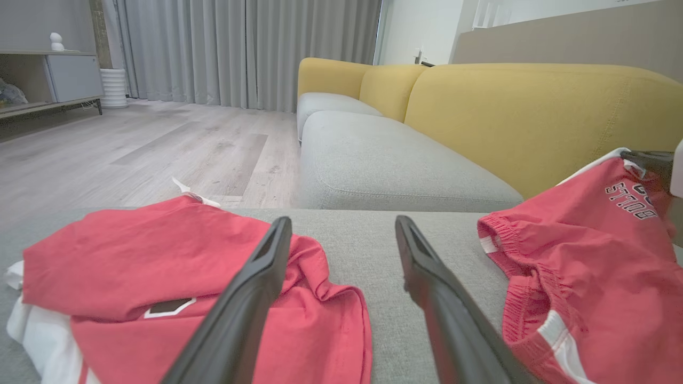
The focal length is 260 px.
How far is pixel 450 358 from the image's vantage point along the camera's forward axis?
0.061 meters

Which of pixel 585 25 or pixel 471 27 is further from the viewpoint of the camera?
pixel 471 27

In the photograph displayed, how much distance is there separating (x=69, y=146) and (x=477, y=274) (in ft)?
6.965

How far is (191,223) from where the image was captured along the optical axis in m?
0.223

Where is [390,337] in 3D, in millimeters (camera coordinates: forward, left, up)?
(191, -36, -99)

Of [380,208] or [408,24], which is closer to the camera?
[380,208]

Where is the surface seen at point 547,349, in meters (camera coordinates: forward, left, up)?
(0.169, -0.138, -0.098)

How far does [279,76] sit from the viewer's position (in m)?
3.177

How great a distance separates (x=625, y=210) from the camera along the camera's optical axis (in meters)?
0.278

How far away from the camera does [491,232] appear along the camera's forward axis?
30.4cm

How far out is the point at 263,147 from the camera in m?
1.873

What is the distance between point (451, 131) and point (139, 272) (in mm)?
1154

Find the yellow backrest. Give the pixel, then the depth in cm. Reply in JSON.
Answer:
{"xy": [533, 117], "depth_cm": 72.1}

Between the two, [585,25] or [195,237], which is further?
[585,25]

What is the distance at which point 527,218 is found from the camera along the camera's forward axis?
290mm

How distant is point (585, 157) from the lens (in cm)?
59.3

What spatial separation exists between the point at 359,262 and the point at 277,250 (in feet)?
0.628

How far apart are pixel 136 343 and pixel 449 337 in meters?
0.170
